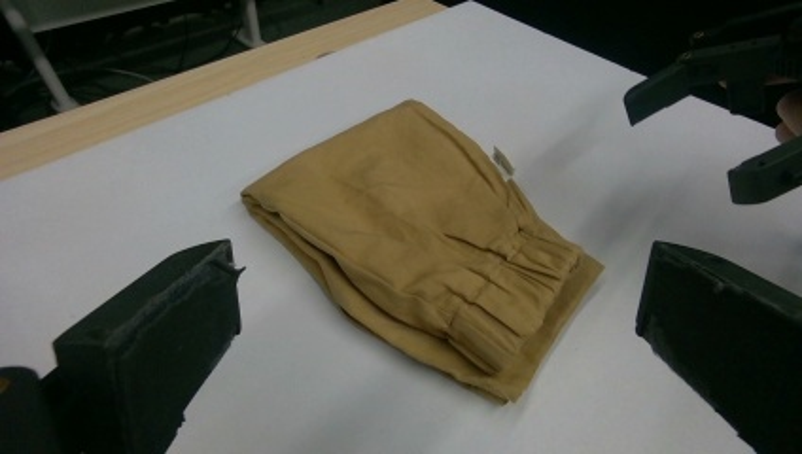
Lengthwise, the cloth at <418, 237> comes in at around 0.23 metres.
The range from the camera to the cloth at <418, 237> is 0.27 metres.
